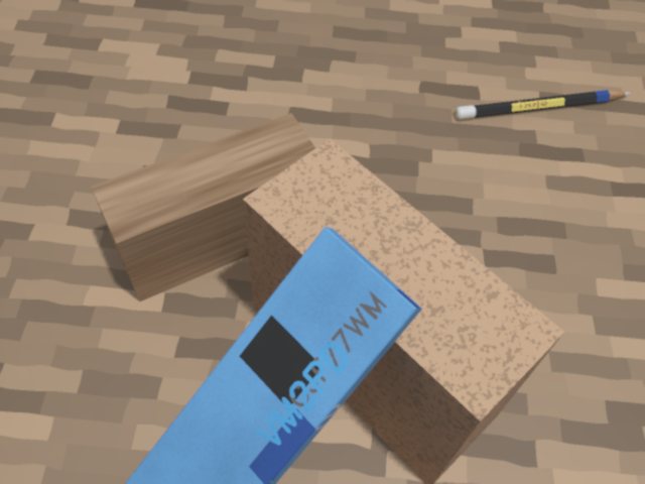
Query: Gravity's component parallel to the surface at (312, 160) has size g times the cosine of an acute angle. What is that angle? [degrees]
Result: 90
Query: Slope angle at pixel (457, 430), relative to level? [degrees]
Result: 90
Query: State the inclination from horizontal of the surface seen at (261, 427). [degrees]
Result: 37
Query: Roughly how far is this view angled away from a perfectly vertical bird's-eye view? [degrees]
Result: 33
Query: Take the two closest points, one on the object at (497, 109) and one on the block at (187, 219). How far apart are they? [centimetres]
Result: 10.4
